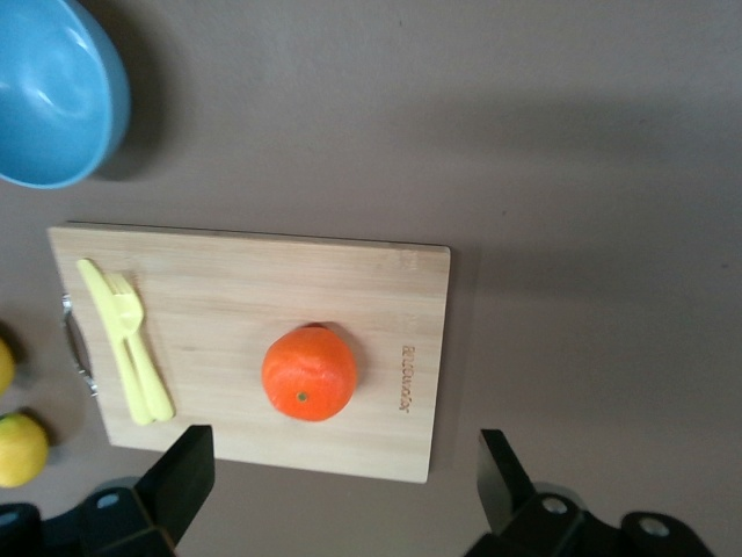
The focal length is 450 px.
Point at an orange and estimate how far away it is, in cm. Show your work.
Pixel: (307, 373)
Edges: (270, 400), (350, 348)
Span in pixels = sqrt((350 - 270)^2 + (400 - 348)^2) = 95 px
Real span: about 7.3 cm
Distance = focal length * real span / span in pixels = 450 * 7.3 / 95 = 34.6 cm
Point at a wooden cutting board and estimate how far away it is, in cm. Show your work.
Pixel: (231, 301)
Edges: (84, 338), (440, 365)
Span in pixels = sqrt((440 - 84)^2 + (365 - 338)^2) = 357 px
Real span: about 32.6 cm
Distance = focal length * real span / span in pixels = 450 * 32.6 / 357 = 41.1 cm
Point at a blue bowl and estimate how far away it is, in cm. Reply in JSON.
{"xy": [45, 86], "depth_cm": 32.1}
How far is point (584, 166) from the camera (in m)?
0.314
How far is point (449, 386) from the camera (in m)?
0.402
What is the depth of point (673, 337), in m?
0.358
